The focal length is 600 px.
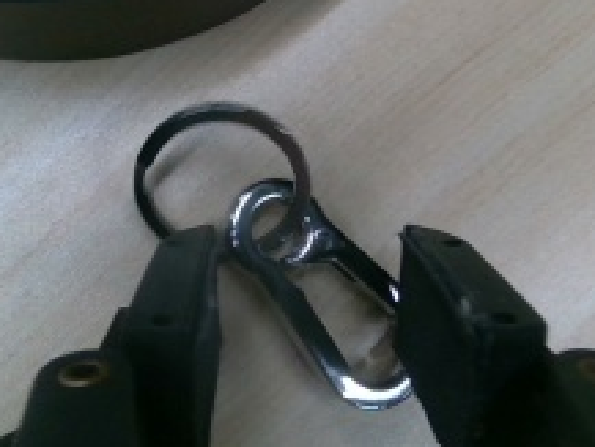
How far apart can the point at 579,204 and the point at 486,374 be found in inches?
2.77

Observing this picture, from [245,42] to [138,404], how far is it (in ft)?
0.24

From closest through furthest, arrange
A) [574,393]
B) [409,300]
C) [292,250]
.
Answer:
1. [574,393]
2. [409,300]
3. [292,250]

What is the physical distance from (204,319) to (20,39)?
0.179 feet

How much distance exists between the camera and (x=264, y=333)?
111 millimetres

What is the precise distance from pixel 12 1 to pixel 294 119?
0.05m

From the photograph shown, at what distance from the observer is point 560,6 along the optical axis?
12.8 cm

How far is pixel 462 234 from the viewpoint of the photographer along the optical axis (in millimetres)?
121

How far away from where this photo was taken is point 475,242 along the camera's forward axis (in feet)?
0.40

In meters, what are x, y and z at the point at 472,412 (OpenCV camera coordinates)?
(0.021, 0.023, 0.073)

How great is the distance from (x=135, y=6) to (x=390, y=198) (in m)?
0.06

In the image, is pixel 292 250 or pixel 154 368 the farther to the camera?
pixel 292 250

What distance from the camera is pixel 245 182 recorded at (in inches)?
4.38

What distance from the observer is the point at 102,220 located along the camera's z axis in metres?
0.10

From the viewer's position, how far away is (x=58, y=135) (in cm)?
10.3

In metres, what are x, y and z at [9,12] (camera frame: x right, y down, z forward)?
(-0.040, -0.029, 0.079)

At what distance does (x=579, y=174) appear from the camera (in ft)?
0.42

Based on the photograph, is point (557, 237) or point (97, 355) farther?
point (557, 237)

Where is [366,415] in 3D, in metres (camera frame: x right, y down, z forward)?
(0.013, 0.037, 0.116)

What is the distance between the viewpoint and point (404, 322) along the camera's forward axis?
9.3cm

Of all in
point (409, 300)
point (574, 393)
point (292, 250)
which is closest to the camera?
point (574, 393)

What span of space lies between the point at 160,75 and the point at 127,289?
1.56 inches

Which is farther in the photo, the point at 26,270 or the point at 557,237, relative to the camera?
the point at 557,237
